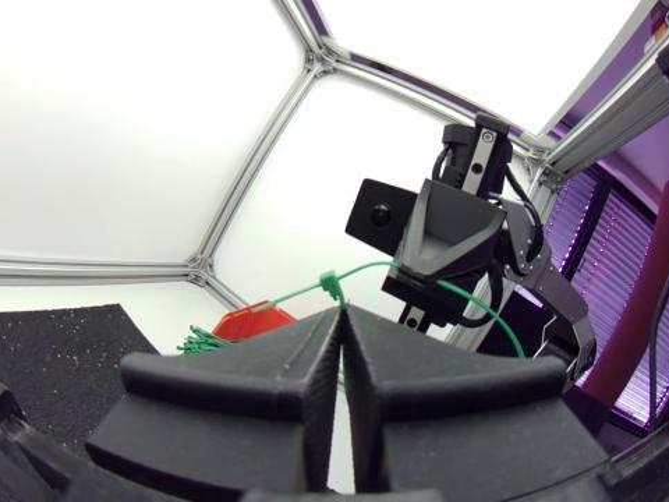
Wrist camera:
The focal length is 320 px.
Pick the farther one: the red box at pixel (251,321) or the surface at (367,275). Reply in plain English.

The surface at (367,275).

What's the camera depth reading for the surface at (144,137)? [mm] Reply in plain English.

Maybe 527 mm.

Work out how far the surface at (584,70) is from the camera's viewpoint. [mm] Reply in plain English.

It's roughly 329 mm from the lens.

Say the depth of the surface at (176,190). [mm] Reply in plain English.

Its depth is about 697 mm.

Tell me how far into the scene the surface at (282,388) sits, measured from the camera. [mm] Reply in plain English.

The camera is 41 mm from the surface at (282,388).

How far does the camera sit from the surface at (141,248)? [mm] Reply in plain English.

687 mm or so.

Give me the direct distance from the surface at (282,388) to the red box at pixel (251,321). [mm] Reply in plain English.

Close to 678 mm.

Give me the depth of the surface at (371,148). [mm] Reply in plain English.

Estimated at 808 mm.

